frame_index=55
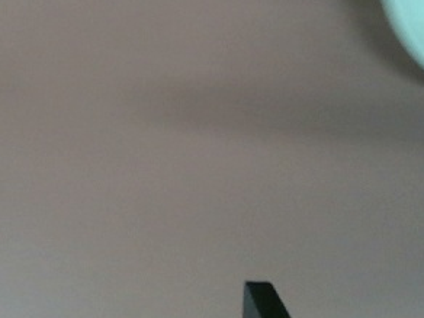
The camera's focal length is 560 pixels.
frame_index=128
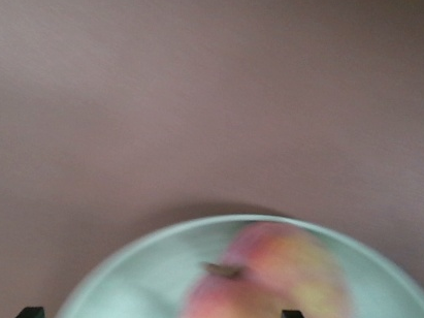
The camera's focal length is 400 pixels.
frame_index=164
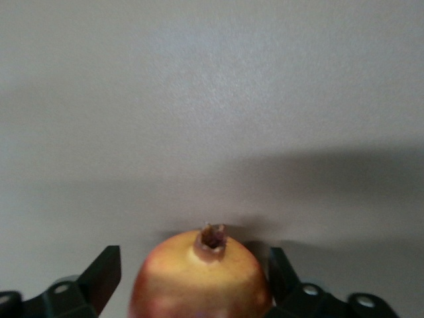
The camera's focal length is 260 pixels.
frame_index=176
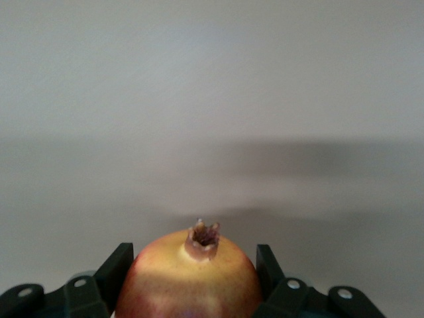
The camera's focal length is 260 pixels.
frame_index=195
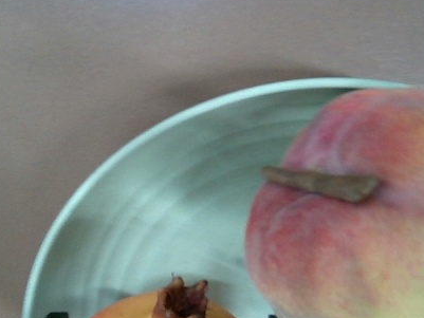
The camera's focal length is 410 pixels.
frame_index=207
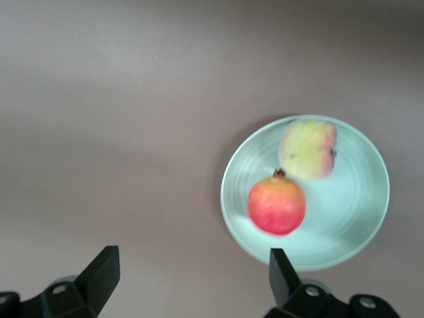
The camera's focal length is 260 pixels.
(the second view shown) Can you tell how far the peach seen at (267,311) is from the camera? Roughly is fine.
It's about 18 cm away.
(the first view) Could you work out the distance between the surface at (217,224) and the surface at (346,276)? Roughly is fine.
Approximately 11 cm.
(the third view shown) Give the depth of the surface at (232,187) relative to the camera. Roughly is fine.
Its depth is about 16 cm.
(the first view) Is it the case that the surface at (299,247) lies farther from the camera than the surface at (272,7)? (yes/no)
Yes.
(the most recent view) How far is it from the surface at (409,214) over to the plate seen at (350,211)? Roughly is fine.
Just about 8 cm.
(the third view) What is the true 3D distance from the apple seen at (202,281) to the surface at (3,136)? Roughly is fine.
Roughly 20 cm in a straight line.
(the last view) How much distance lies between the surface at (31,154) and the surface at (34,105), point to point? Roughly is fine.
~8 cm
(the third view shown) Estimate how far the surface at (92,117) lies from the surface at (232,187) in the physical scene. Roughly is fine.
I'd say 11 cm.
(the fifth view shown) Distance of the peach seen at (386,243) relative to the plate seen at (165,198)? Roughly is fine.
About 9 cm, straight-line.
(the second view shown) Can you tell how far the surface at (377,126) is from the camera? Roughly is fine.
It's about 22 cm away.
